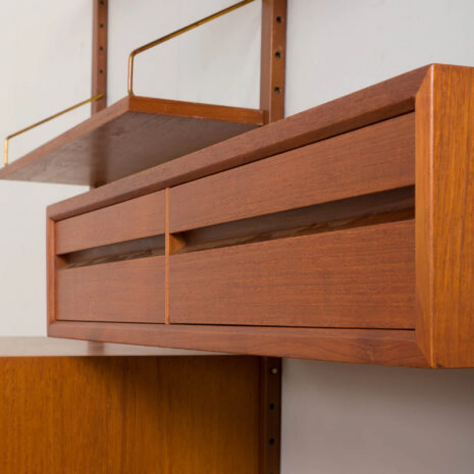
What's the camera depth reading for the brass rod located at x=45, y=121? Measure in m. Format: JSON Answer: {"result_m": 2.22}
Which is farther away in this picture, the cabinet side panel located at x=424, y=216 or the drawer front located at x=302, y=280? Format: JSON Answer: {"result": "drawer front"}
